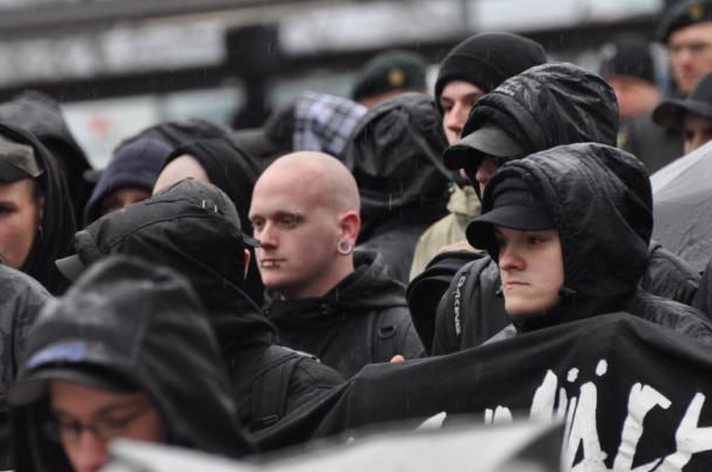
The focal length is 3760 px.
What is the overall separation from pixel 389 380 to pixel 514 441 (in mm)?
4436

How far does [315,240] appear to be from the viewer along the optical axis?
40.4ft

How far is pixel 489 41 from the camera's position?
13001 mm

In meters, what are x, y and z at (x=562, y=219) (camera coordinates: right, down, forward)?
(0.52, -0.04, 9.49)

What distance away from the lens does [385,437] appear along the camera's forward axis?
201 inches

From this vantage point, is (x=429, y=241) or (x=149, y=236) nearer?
(x=149, y=236)

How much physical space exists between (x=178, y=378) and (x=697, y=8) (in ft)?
37.7

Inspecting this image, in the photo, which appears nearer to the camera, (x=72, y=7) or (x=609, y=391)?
(x=609, y=391)

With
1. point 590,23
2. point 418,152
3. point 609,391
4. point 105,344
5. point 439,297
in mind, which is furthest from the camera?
point 590,23

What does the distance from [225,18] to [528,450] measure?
1750 cm

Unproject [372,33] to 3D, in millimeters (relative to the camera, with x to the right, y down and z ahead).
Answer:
(101, -1216, 22525)

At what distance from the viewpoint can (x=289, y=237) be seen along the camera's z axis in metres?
12.3

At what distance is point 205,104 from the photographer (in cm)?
2274

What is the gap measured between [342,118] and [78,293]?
9.68m

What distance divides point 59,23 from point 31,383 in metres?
16.5

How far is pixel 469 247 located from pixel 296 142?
14.0ft

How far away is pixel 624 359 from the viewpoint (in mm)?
9142

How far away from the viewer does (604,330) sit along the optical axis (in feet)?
30.3

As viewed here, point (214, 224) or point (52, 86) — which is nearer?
point (214, 224)

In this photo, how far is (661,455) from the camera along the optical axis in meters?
9.00

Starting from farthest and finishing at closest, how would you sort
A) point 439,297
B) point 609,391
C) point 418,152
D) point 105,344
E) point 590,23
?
point 590,23 → point 418,152 → point 439,297 → point 609,391 → point 105,344

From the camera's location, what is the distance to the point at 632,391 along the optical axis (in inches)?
359

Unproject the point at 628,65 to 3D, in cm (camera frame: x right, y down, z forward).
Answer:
(139, -87, 1923)
